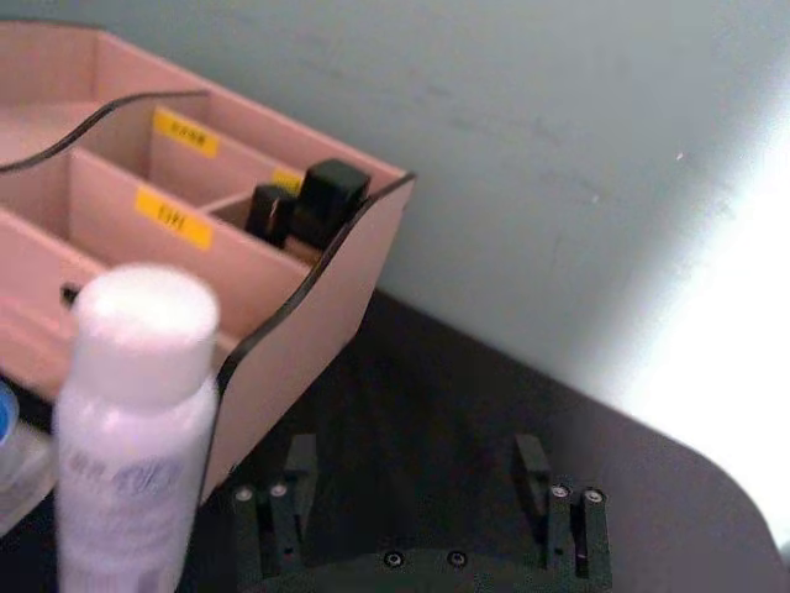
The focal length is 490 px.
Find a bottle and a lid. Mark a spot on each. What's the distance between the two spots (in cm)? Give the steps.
Bottle: at (136, 408), depth ≈ 12.9 cm
Lid: at (146, 315), depth ≈ 12.4 cm
Difference in the image plane ≈ 2.6 cm
Depth difference = 12.9 - 12.4 = 0.5 cm
Distance = sqrt(difference in the image plane^2 + depth difference^2) = sqrt(2.6^2 + 0.5^2) = 2.6 cm
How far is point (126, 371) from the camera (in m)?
0.12
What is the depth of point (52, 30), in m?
0.34
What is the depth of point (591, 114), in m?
0.36
